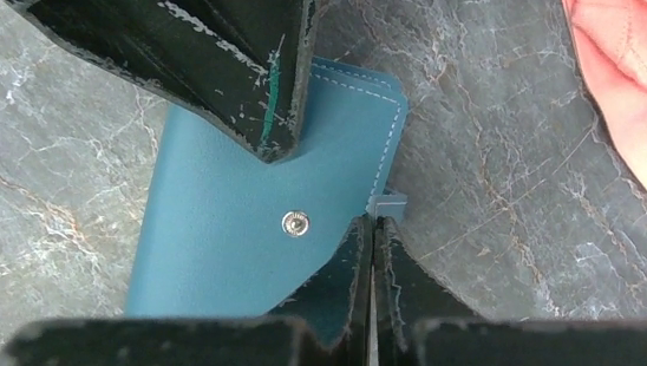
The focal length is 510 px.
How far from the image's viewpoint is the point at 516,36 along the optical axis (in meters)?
0.191

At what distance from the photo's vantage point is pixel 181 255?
172mm

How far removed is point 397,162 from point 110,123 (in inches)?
4.00

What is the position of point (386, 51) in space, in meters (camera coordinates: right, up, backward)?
(0.024, 0.049, -0.186)

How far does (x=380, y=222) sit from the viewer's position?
0.442ft

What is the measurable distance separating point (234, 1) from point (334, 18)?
7.2cm

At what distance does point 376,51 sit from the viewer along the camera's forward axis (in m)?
0.185

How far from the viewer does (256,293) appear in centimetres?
17.6

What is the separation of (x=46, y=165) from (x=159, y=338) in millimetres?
166

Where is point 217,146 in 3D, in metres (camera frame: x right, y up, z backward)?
(-0.033, 0.012, -0.167)

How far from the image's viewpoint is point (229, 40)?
122mm

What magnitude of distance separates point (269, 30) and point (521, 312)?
168mm

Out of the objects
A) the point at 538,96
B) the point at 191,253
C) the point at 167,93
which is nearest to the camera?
the point at 167,93

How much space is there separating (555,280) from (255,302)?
13.2cm

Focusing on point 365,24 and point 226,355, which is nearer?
point 226,355

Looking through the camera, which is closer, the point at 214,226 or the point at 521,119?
the point at 214,226

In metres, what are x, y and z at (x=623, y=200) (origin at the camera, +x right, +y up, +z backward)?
(0.134, -0.008, -0.214)

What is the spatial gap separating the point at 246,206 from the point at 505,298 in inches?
4.76

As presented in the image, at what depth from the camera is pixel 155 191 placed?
6.71 inches

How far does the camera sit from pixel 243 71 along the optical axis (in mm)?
131

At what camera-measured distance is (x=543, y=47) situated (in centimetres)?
19.4

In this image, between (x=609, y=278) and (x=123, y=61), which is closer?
(x=123, y=61)

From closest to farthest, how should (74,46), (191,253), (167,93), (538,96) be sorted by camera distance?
(74,46), (167,93), (191,253), (538,96)
